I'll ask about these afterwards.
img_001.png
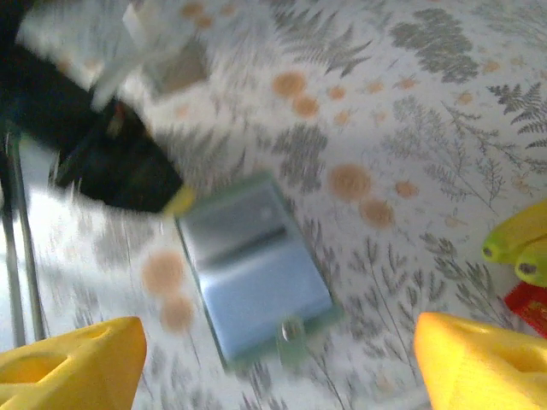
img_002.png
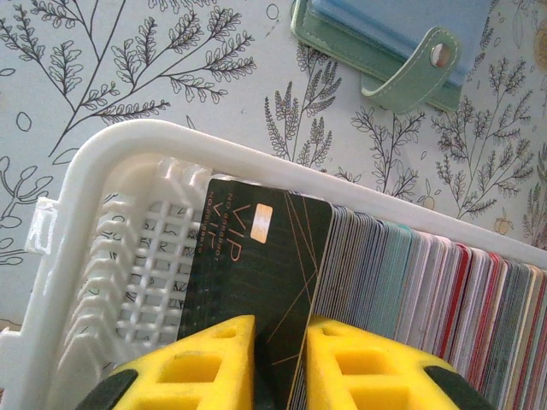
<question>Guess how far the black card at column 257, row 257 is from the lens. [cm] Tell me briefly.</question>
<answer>Its depth is about 9.3 cm.</answer>
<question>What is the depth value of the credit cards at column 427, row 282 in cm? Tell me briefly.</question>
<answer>I'd estimate 11.4 cm.</answer>
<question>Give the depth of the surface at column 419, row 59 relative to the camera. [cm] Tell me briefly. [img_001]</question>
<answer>Close to 38.7 cm.</answer>
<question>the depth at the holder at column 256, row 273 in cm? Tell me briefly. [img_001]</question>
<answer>Approximately 28.4 cm.</answer>
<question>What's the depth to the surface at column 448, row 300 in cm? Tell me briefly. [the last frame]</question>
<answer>11.9 cm or so.</answer>
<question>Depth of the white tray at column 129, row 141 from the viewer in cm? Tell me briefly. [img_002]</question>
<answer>Maybe 9.0 cm.</answer>
